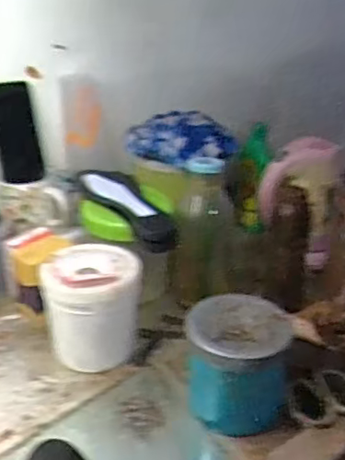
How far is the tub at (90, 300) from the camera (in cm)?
79.5
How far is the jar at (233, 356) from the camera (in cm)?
71.1
